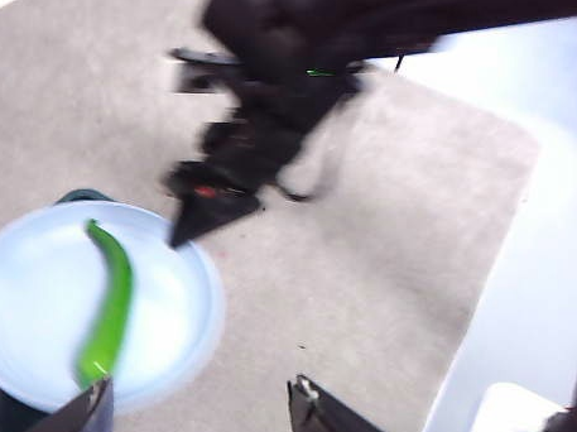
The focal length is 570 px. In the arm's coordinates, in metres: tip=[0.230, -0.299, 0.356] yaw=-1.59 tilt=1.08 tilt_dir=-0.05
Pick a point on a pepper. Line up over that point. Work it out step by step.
Pepper: at (107, 307)
Going straight down, the gripper lands: below the picture
Offset right in the picture ≈ -0.063 m
Offset up in the picture ≈ 0.227 m
Picture right, in the arm's axes = (cos(yaw), sin(yaw)) = (cos(-1.59), sin(-1.59)) = (-0.019, -1.000)
Picture up, in the arm's axes = (-sin(yaw), cos(yaw)) = (1.000, -0.019)
Move = offset right × picture right + offset up × picture up = -0.063 × (-0.019, -1.000) + 0.227 × (1.000, -0.019) = (0.228, 0.059) m
Goal = tip + move = (0.230, -0.299) + (0.228, 0.059) = (0.458, -0.240) m
Length of the move = √(0.228² + 0.059²) = 0.236 m
Lined up already (within 0.02 m)? 0.236 ≥ 0.02, so no
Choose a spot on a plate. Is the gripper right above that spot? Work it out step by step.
Plate: at (30, 305)
Going straight down, the gripper lands: below the picture
Offset right in the picture ≈ -0.125 m
Offset up in the picture ≈ 0.227 m
Picture right, in the arm's axes = (cos(yaw), sin(yaw)) = (cos(-1.59), sin(-1.59)) = (-0.019, -1.000)
Picture up, in the arm's axes = (-sin(yaw), cos(yaw)) = (1.000, -0.019)
Move = offset right × picture right + offset up × picture up = -0.125 × (-0.019, -1.000) + 0.227 × (1.000, -0.019) = (0.229, 0.121) m
Goal = tip + move = (0.230, -0.299) + (0.229, 0.121) = (0.459, -0.178) m
Length of the move = √(0.229² + 0.121²) = 0.259 m
Lined up (within 0.02 m)? 0.259 ≥ 0.02, so no
